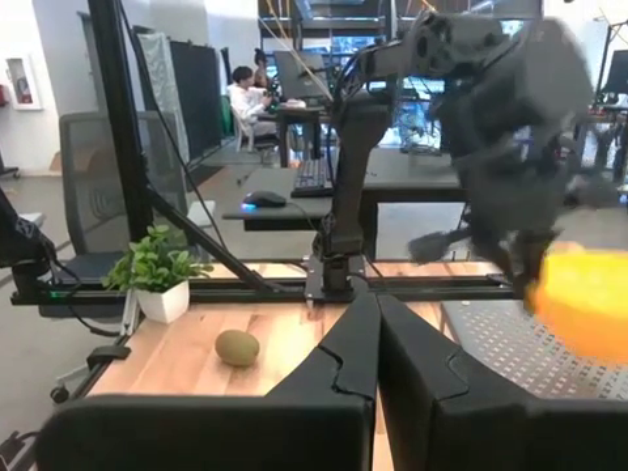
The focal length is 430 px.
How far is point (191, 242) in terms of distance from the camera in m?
0.828

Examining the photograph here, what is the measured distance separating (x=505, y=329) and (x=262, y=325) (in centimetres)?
44.4

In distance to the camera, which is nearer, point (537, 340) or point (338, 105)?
point (537, 340)

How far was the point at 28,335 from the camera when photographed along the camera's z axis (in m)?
2.379

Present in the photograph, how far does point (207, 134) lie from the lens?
6445 mm

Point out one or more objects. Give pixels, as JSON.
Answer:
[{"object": "yellow perforated bowl", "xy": [627, 308]}]

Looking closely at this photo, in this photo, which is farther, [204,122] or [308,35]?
[204,122]

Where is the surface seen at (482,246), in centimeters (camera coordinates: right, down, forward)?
(15.3, 1.0, 37.7)

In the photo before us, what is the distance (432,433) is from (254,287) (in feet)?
2.669

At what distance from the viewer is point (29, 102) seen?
5.271 meters

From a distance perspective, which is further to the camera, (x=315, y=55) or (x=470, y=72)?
(x=315, y=55)

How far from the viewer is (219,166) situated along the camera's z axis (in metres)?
5.755

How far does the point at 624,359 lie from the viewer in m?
0.320

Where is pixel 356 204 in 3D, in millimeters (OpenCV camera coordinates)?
(76, -53, 743)

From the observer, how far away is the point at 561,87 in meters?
0.297

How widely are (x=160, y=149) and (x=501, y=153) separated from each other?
1653 millimetres

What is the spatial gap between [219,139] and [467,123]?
6602mm

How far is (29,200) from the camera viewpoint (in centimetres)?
454.6
